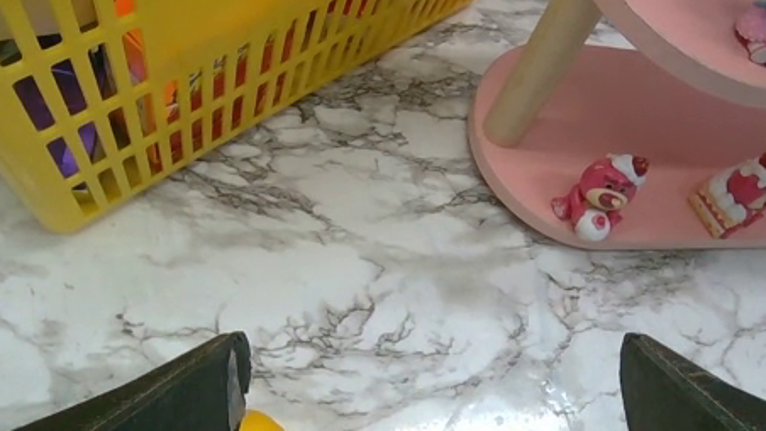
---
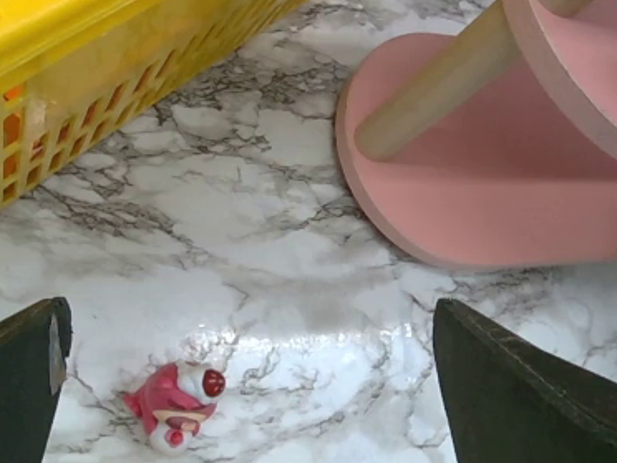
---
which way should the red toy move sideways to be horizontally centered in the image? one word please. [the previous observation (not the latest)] left
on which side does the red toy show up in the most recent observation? left
